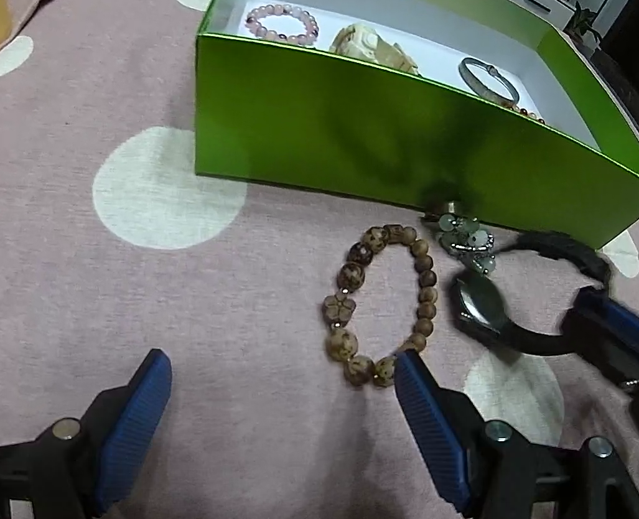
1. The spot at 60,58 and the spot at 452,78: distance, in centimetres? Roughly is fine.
29 cm
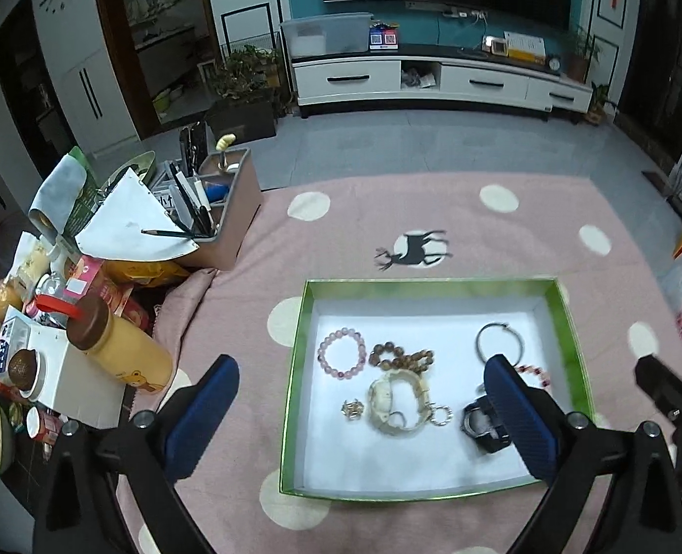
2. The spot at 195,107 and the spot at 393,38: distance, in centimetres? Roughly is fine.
185 cm
